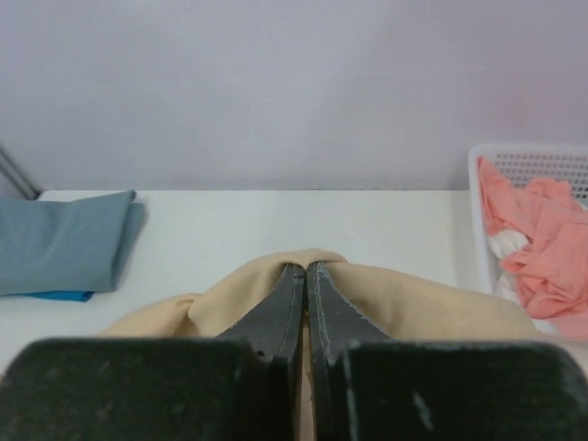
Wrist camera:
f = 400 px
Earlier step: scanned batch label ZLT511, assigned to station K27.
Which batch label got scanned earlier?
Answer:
ZLT511
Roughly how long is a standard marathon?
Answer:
About 42.2 km
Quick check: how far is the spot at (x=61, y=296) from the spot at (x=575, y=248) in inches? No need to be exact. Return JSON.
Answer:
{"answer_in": 32}
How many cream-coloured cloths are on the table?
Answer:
There is one.
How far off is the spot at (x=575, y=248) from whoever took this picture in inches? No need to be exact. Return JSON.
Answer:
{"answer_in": 20}
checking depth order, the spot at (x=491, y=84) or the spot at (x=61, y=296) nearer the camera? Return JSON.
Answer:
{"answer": "spot at (x=491, y=84)"}
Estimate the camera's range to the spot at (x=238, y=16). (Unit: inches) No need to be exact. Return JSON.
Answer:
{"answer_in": 23}
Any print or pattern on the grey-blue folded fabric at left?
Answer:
No, it looks plain
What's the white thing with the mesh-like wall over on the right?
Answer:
It looks like a plastic basket or bin.
